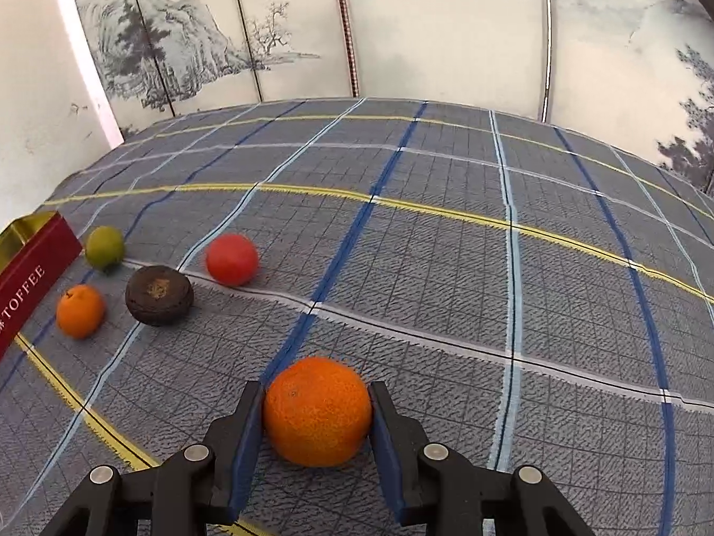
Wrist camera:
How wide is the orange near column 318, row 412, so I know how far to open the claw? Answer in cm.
3.6 centimeters

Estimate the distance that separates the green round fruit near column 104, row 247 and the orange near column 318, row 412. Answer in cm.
21.4 centimeters

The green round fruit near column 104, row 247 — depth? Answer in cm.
21.0 centimeters

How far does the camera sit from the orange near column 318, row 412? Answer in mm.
98 millimeters

